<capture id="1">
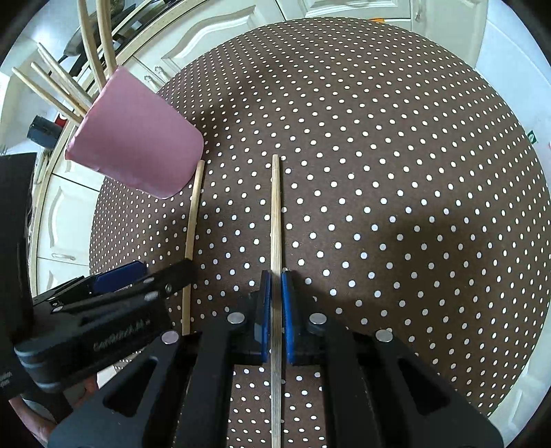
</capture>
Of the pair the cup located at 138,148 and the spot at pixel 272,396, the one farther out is the cup located at 138,148.
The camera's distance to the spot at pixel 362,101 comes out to 4.4 in.
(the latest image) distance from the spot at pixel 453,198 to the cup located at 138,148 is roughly 7.7 in
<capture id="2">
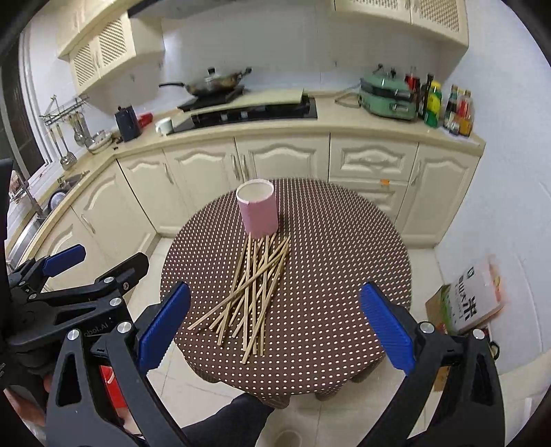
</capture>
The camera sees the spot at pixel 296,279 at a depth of 15.7 in.
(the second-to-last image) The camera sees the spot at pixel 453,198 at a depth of 3.2 in.
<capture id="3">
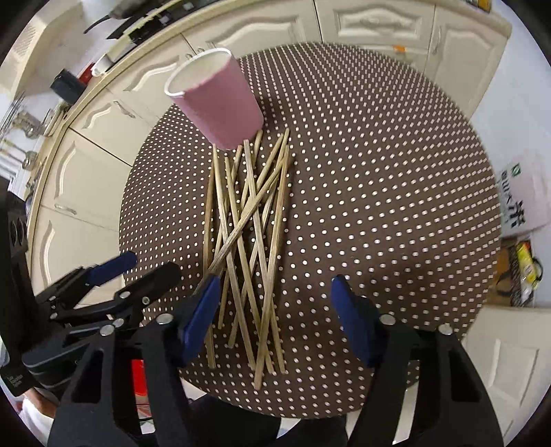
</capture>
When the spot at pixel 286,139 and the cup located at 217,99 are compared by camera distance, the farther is the spot at pixel 286,139.
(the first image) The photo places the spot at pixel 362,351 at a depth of 2.4 in.
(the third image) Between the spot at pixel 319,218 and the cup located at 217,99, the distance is 6.0 in.
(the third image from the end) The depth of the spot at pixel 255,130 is 5.4 in.
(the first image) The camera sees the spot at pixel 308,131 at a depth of 4.8 in.
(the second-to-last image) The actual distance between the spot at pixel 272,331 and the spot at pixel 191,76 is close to 59.1 in.
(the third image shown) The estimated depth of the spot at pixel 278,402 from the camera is 6.3 in.
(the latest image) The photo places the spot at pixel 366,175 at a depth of 7.9 in.
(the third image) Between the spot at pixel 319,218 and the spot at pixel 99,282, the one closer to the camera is the spot at pixel 99,282.
